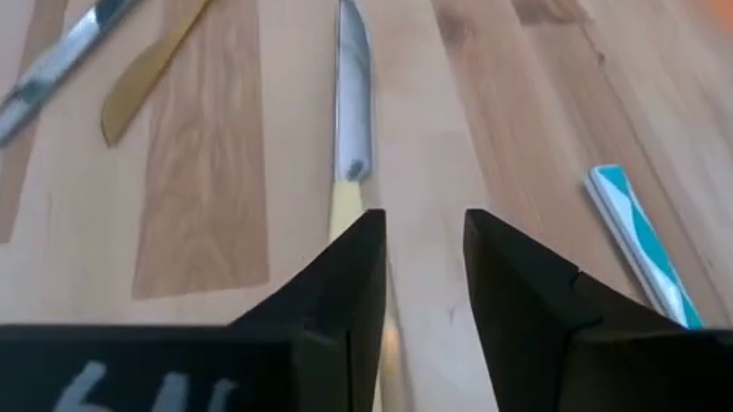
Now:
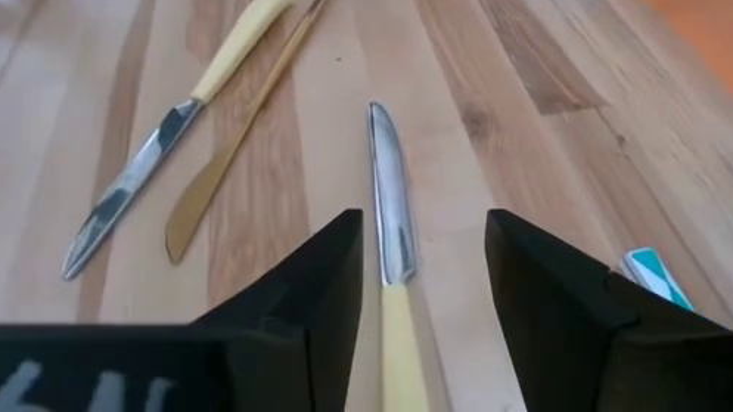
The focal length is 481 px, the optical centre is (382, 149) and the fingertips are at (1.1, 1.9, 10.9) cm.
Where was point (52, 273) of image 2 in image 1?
out of view
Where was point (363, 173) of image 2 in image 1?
[325, 66]
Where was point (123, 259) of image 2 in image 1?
[50, 137]
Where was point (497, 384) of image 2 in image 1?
[446, 288]
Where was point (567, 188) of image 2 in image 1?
[539, 101]
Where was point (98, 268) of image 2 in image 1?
[21, 144]
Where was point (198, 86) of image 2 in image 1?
out of view
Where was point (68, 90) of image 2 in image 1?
out of view
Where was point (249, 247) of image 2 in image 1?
[195, 133]
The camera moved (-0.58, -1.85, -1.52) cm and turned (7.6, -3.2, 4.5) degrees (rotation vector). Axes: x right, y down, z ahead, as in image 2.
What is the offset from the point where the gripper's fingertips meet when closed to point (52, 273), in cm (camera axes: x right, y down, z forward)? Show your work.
Match in image 1: out of view, so can't triangulate
Depth by eye ≈ 20.8 cm
Right of the camera ≈ -14.5 cm
Down from the camera ≈ 5.5 cm
Offset = (right, down, depth) − fingertips = (-14.5, 5.5, 20.8) − (1.1, 1.9, 10.9) = (-15.6, 3.6, 9.9) cm
Between the fingers? no
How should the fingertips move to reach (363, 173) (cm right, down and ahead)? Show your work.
Match in image 1: (325, 66)
Lens distortion: small
With the camera's turn undone = (325, 66) rotated by (-7.6, 3.2, -4.5) degrees = (349, 134)
Shift in y = 134 − 173 = -39 px
Pixels from centre = 134 − 149 = -15 px
Depth = (focal length × move down − pixels from centre × move ahead) / shift = (481 × (-1.85) − (-15) × (-1.52)) / (-39) = (-889.85 − 22.8) / (-39) = -912.65 / (-39) = 23.4 cm
Right of the camera = (x − centre x) × depth / focal length = (363 − 382) × 23.4 / 481 = -0.9 cm
Down from the camera = (y − centre y) × depth / focal length = (173 − 149) × 23.4 / 481 = 1.2 cm
Offset = (right, down, depth) − fingertips = (-0.9, 1.2, 23.4) − (1.1, 1.9, 10.9) = (-2.0, -0.7, 12.5) cm
Between the fingers? no
